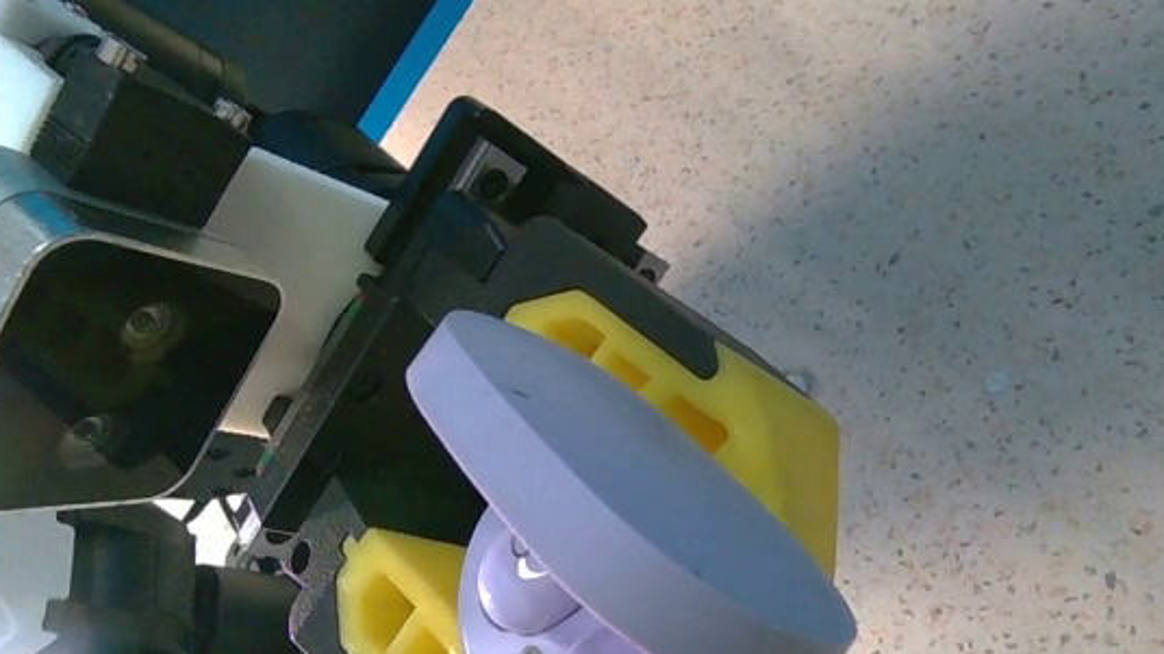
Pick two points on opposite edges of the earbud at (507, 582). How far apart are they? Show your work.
Physical span ≈ 1.3 cm
Endpoints: (483, 556), (548, 627)
Span in pixels = √((548 - 483)² + (627 - 556)²) = 96 px
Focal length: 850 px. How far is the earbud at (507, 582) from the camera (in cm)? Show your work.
Depth = focal length · physical span / span in pixels = 850 · 1.3 / 96 = 11.5 cm
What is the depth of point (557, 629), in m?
0.110
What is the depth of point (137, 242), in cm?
10.1
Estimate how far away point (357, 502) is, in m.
0.145
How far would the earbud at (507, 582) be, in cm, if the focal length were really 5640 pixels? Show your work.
Depth = focal length · physical span / span in pixels = 5640 · 1.3 / 96 = 76.4 cm
